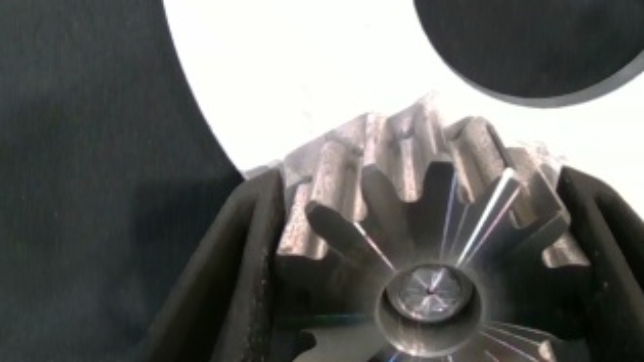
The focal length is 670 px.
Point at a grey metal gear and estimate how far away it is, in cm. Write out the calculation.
Position in the image: (426, 254)
Edge pixels: (289, 289), (577, 247)
Span in pixels = √((577 − 289)² + (289 − 247)²) = 291 px
True span ≈ 4.4 cm
Depth = focal length × true span ÷ span in pixels = 670 × 4.4 ÷ 291 = 10.1 cm
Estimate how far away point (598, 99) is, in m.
0.123
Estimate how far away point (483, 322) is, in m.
0.105
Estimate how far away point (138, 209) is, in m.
0.140
